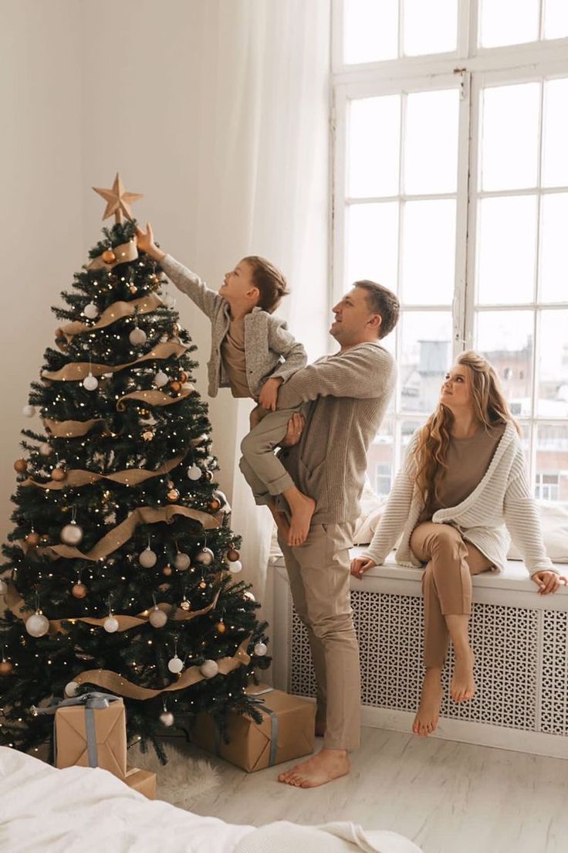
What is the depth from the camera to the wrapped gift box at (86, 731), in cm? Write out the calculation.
Opposite edges: (92, 693), (91, 768)
True size across the line of sight ≈ 18.6 cm
Size in pixels = √((92 - 91)² + (768 - 693)²) = 75 px
Focal length ≈ 880 px
Distance = focal length · true size / size in pixels = 880 · 18.6 / 75 = 218.2 cm
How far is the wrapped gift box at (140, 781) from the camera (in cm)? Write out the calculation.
Opposite edges: (123, 781), (156, 781)
True size across the line of sight ≈ 8.5 cm
Size in pixels = 156 - 123 = 33 px
Distance = focal length · true size / size in pixels = 880 · 8.5 / 33 = 226.7 cm
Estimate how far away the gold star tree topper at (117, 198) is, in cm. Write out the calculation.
Opposite edges: (116, 174), (131, 220)
True size across the line of sight ≈ 14.6 cm
Size in pixels = √((131 - 116)² + (220 - 174)²) = 48 px
Distance = focal length · true size / size in pixels = 880 · 14.6 / 48 = 267.7 cm
